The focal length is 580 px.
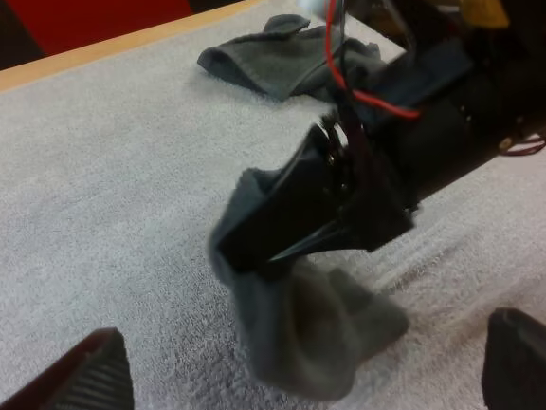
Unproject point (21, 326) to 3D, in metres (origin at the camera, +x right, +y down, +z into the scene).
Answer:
(-0.198, 0.096, 0.458)

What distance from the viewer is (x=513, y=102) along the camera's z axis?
9.19 inches

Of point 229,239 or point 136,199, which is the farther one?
point 136,199

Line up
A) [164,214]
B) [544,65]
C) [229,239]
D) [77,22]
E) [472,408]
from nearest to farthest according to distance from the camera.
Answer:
1. [544,65]
2. [229,239]
3. [472,408]
4. [164,214]
5. [77,22]

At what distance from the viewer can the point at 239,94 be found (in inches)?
27.56

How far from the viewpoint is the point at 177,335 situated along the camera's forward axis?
18.39 inches

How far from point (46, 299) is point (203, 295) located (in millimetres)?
127

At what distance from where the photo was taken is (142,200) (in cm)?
56.5

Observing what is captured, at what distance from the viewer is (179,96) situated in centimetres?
68.5

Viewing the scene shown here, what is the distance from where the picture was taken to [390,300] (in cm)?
51.1

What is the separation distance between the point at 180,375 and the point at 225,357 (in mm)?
37

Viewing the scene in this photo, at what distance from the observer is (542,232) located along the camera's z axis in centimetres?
59.0

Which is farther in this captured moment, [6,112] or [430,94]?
[6,112]

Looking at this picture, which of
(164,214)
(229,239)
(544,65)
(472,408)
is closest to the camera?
(544,65)

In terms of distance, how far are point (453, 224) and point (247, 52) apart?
1.034ft

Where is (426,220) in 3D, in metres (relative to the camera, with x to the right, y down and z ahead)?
(0.155, 0.016, 0.586)

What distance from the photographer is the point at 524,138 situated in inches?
9.54

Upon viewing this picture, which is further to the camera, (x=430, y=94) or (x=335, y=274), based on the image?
(x=335, y=274)

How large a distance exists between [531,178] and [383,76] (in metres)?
0.463

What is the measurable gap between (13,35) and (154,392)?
782 millimetres

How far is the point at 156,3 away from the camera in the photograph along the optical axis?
111.9cm

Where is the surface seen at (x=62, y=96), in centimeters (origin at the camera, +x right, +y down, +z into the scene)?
(-23.8, -12.3, 66.1)

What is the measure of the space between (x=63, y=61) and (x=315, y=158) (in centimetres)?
56.1
